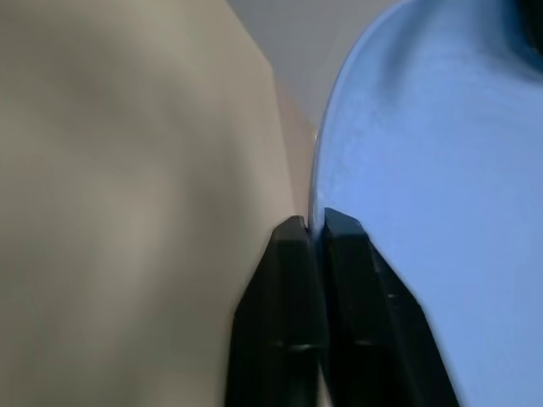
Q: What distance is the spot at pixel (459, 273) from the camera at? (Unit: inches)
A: ~4.7 inches
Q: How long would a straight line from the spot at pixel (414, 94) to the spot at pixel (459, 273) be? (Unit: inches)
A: ~2.4 inches
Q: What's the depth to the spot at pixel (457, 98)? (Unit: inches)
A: ~5.4 inches
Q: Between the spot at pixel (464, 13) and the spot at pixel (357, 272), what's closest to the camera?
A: the spot at pixel (357, 272)
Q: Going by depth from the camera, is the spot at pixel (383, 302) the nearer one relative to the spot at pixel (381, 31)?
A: yep
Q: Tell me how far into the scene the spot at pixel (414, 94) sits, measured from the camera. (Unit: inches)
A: ~5.0 inches
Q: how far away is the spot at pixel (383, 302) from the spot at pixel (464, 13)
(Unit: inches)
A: ~4.7 inches
